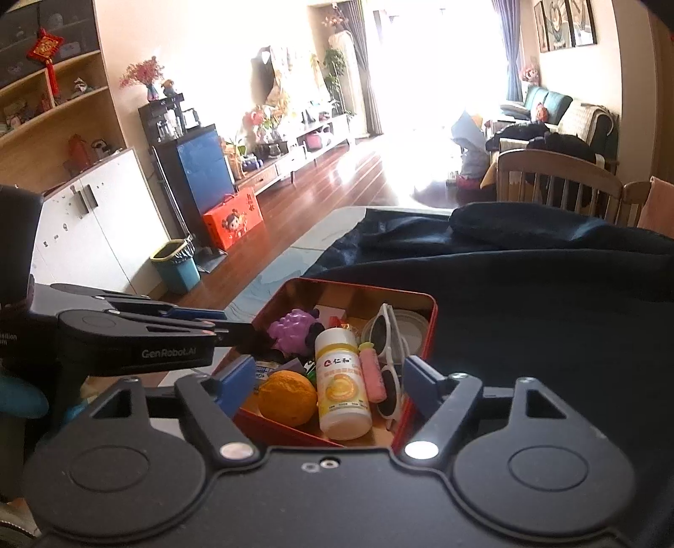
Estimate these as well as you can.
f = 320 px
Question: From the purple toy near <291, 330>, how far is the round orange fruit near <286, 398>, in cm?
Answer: 8.6 centimeters

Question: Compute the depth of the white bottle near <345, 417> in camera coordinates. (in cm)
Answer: 24.2 centimeters

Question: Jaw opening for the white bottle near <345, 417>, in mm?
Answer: 42 millimeters

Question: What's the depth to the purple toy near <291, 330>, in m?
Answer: 0.332 meters

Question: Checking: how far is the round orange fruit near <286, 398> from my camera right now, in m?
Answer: 0.263 meters

